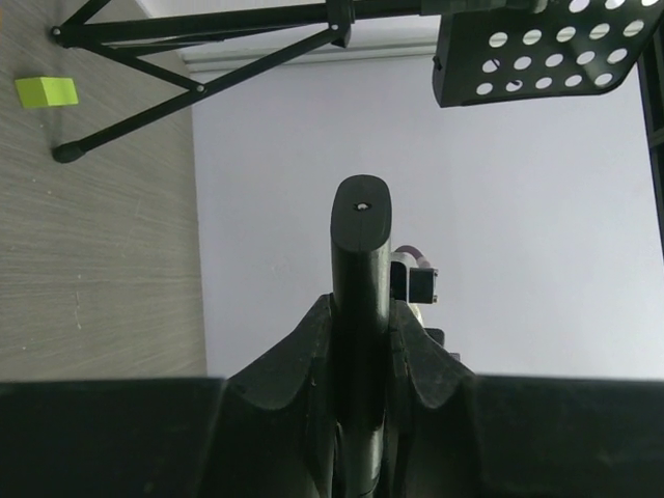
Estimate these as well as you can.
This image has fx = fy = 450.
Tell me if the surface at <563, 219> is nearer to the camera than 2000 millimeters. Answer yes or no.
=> yes
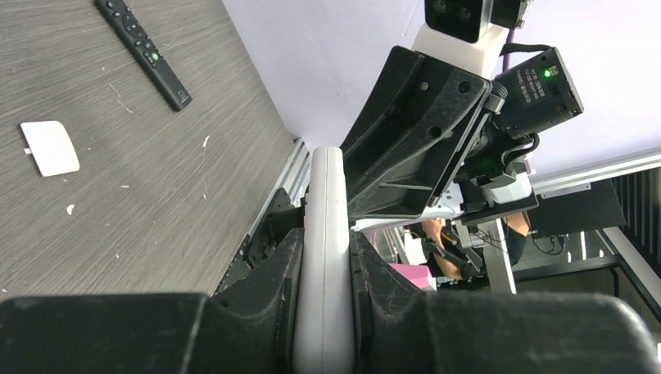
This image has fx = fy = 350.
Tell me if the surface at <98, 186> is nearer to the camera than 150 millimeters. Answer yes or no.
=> no
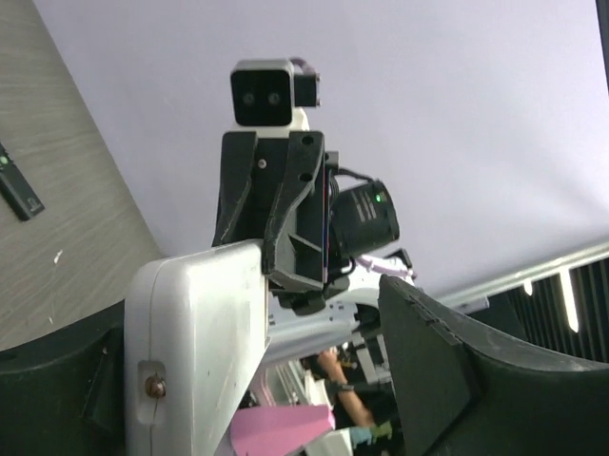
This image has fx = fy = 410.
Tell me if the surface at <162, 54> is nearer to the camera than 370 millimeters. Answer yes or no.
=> no
